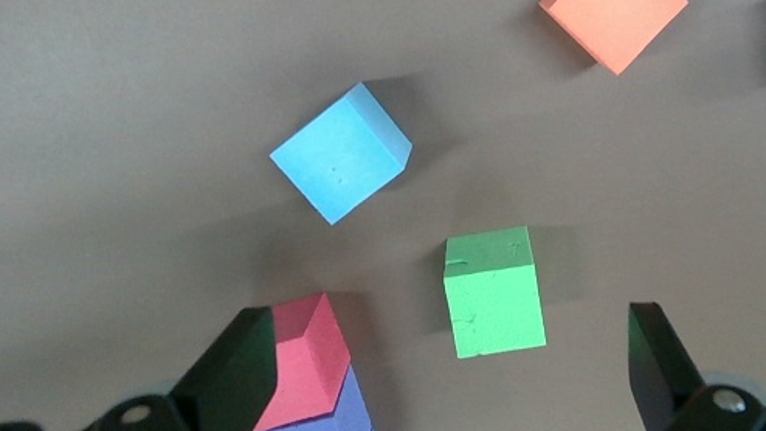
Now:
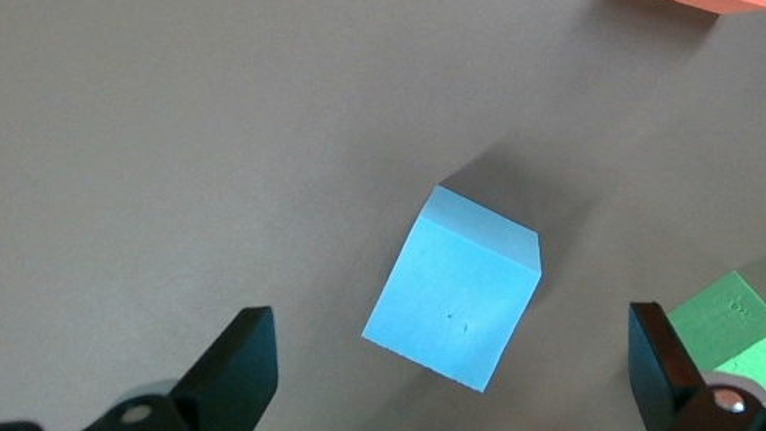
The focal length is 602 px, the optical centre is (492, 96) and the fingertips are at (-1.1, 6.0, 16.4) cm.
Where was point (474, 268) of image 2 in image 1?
[363, 146]
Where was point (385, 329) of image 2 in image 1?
[287, 158]
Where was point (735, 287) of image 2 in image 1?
[520, 235]
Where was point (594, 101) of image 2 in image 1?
[491, 77]
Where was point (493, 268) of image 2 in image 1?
[375, 152]
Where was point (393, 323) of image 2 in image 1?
[294, 156]
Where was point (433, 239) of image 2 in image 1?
[345, 115]
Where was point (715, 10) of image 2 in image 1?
[595, 58]
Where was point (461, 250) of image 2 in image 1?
[360, 131]
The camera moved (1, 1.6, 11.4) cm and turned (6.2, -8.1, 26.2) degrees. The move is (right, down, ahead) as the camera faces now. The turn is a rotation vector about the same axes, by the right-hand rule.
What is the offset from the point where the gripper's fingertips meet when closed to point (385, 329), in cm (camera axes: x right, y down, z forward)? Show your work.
Match in image 1: (287, 158)
Lens distortion: small
Corrected for the turn = (287, 158) rotated by (-6.2, 8.1, -26.2) degrees = (434, 285)
Parallax in x = 434 − 385 = 49 px
Pixels from centre = 434 − 492 = -58 px
Depth = (focal length × move right − pixels from centre × move ahead) / parallax = (602 × 1 − (-58) × 11.4) / 49 = (602 − (-661.2)) / 49 = 1263.2 / 49 = 25.8 cm
Right of the camera = (x − centre x) × depth / focal length = (385 − 492) × 25.8 / 602 = -4.6 cm
Down from the camera = (y − centre y) × depth / focal length = (329 − 96) × 25.8 / 602 = 10.0 cm
Offset = (right, down, depth) − fingertips = (-4.6, 10.0, 25.8) − (-1.1, 6.0, 16.4) = (-3.5, 4.0, 9.4) cm
Would the fingertips close on that exact spot? no
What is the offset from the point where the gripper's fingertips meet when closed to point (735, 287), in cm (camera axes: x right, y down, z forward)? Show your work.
Match in image 1: (520, 235)
Lens distortion: small
Corrected for the turn = (520, 235) rotated by (-6.2, 8.1, -26.2) degrees = (683, 259)
Parallax in x = 683 − 735 = -52 px
Pixels from centre = 683 − 492 = 191 px
Depth = (focal length × move right − pixels from centre × move ahead) / parallax = (602 × 1 − 191 × 11.4) / (-52) = (602 − 2177.4) / (-52) = -1575.4 / (-52) = 30.3 cm
Right of the camera = (x − centre x) × depth / focal length = (735 − 492) × 30.3 / 602 = 12.2 cm
Down from the camera = (y − centre y) × depth / focal length = (287 − 96) × 30.3 / 602 = 9.6 cm
Offset = (right, down, depth) − fingertips = (12.2, 9.6, 30.3) − (-1.1, 6.0, 16.4) = (13.3, 3.6, 13.9) cm
Would the fingertips close on that exact spot? no
